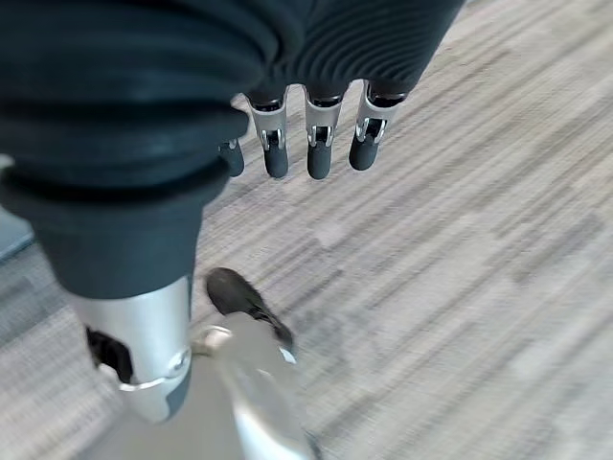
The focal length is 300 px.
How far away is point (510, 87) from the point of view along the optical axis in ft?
1.95

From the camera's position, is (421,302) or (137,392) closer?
(137,392)

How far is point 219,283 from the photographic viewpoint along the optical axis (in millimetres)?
506

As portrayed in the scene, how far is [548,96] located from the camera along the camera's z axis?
0.59 meters

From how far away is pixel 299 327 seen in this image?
1.692ft

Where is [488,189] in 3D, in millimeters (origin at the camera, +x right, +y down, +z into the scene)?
(365, -101, 559)

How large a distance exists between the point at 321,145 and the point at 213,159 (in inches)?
4.58

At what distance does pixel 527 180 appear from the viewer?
0.56 m

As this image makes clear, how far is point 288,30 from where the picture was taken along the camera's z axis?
0.199ft

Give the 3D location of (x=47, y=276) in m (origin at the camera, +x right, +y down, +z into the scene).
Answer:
(-0.407, 0.055, 0.506)

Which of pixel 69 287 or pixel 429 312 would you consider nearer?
pixel 69 287

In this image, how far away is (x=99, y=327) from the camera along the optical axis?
0.203ft

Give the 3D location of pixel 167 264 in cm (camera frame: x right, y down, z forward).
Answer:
(-2.5, 0.4, 6.0)

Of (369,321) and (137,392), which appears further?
(369,321)

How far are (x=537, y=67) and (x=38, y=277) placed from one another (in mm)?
1012

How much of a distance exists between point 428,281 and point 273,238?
28.6cm

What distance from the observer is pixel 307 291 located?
52.4 centimetres

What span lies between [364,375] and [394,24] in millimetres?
530

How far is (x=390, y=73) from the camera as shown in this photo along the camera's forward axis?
9.3 cm

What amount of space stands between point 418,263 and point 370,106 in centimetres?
45.7

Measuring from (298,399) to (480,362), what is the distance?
0.32 metres
